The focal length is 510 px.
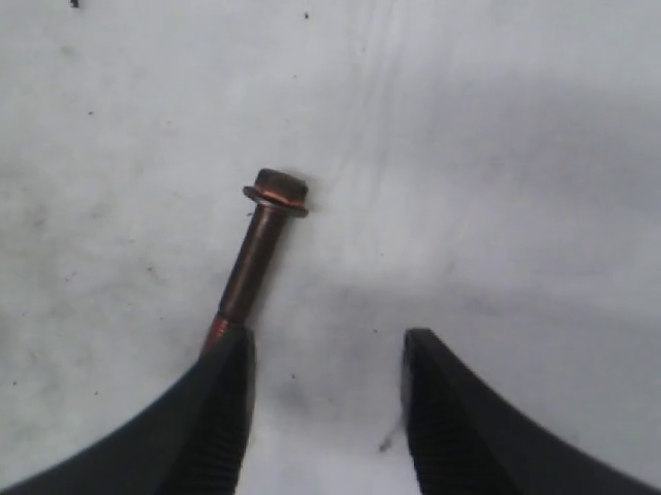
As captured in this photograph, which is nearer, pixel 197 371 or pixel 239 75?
pixel 197 371

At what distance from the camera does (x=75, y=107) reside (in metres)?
0.16

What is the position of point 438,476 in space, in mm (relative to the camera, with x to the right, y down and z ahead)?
(19, 45, 91)

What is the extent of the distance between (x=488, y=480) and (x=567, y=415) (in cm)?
12.1

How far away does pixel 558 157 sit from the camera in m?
0.16

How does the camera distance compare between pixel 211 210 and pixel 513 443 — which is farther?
pixel 211 210

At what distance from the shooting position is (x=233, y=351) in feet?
0.33

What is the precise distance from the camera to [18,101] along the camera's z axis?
0.532 feet

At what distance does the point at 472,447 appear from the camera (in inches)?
2.87

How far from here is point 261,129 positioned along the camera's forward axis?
0.16 meters

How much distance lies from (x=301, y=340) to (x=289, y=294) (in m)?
0.02

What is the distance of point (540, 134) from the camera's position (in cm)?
16.3

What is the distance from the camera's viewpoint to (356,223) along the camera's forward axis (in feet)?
0.54

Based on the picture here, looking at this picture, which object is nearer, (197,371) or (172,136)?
(197,371)

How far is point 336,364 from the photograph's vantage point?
16.7 centimetres

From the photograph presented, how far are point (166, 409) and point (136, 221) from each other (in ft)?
0.32

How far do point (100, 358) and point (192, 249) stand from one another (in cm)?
4.7

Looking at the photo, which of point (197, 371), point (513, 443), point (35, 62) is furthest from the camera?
point (35, 62)

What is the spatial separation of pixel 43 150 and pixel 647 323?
0.664ft

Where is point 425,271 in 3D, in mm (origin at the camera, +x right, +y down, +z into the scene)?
(31, 15, 166)

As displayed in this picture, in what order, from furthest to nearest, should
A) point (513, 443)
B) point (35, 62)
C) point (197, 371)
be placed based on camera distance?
point (35, 62)
point (197, 371)
point (513, 443)

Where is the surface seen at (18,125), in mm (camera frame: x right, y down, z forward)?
(-99, -32, 163)
